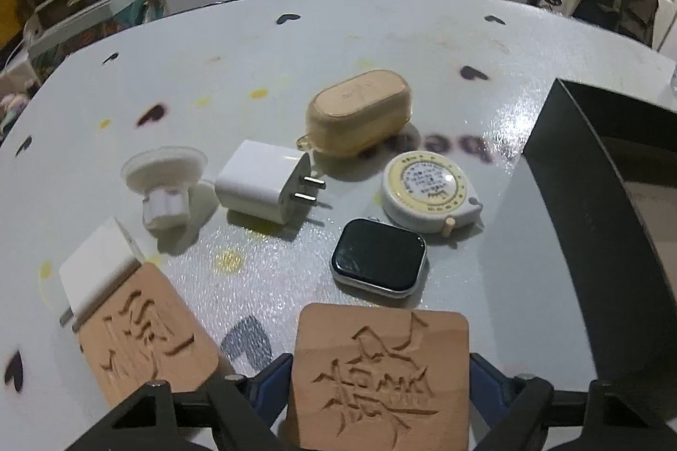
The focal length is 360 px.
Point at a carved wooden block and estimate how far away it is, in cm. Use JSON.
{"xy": [379, 380], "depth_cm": 13.5}
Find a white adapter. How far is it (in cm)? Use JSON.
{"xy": [263, 180], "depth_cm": 17.7}
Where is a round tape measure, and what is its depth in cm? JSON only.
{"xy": [427, 195], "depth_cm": 18.9}
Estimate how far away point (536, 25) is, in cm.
36.0
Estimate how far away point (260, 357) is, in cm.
16.4
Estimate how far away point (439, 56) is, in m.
0.289
